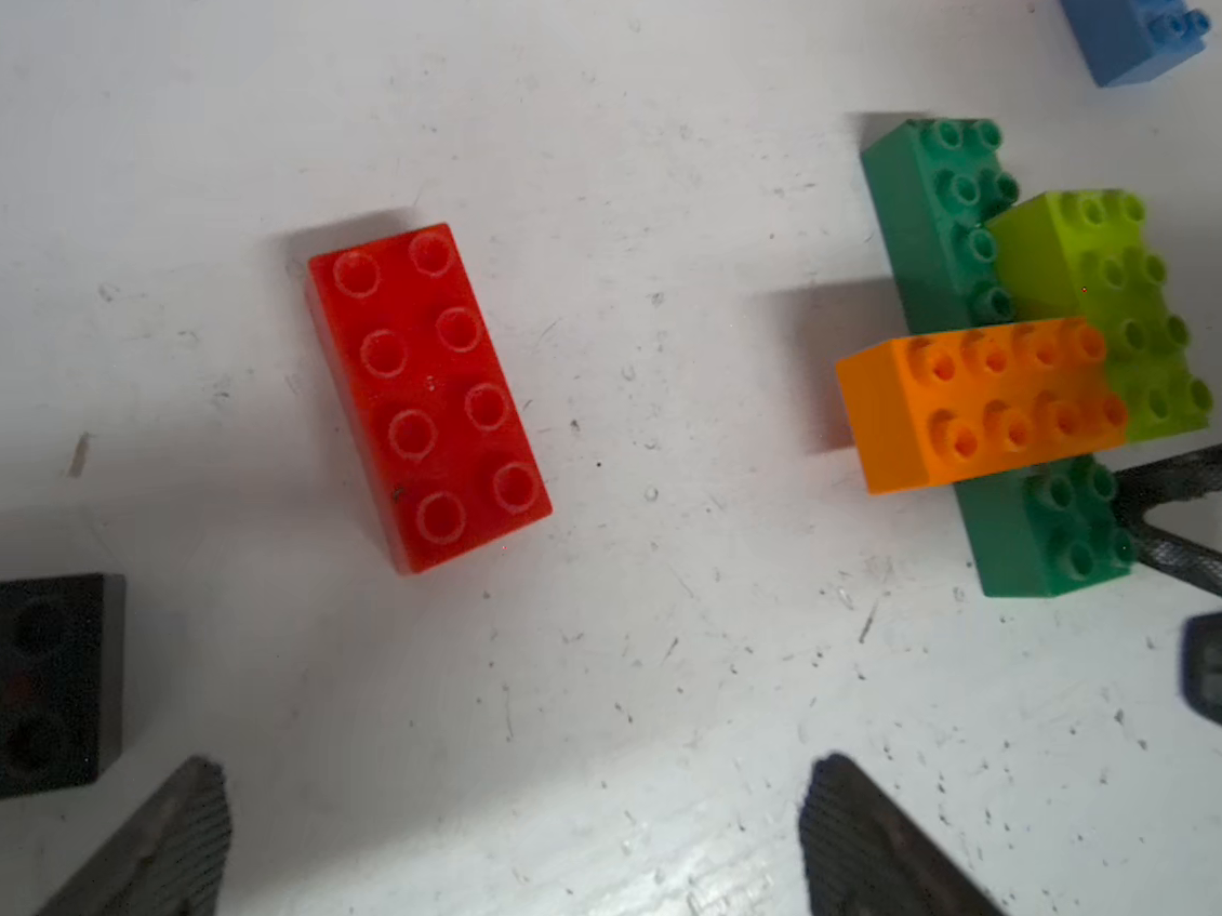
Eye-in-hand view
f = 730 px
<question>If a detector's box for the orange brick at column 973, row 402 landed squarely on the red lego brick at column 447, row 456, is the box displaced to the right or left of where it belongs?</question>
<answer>Left.</answer>
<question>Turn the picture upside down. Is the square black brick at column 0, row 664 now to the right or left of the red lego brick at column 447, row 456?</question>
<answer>Right.</answer>
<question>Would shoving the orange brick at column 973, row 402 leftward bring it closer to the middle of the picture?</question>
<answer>Yes.</answer>
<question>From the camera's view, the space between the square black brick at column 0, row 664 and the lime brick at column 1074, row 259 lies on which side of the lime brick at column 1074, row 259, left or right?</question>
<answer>Left.</answer>
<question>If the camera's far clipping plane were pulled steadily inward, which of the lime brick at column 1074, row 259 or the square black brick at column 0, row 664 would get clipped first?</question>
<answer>The lime brick.</answer>
